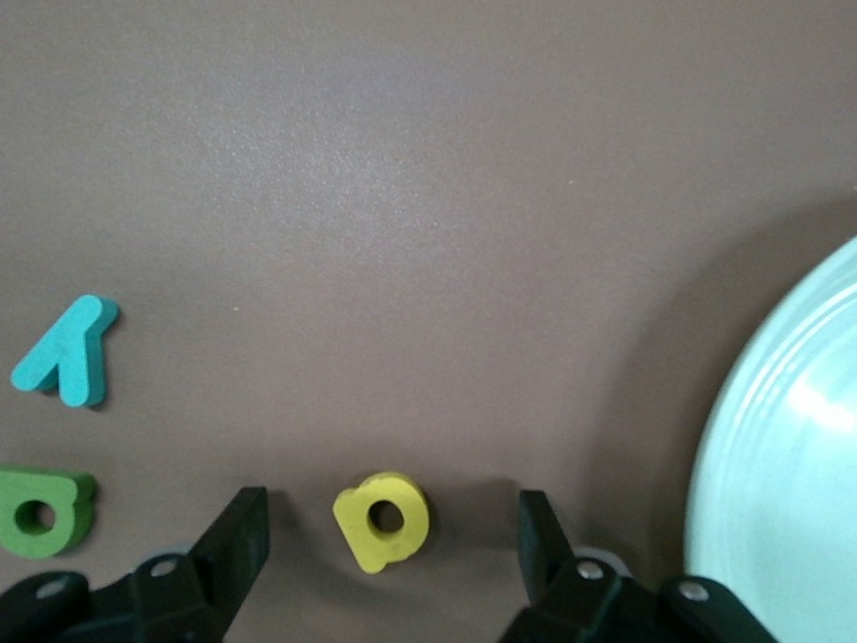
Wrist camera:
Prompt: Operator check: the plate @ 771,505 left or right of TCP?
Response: right

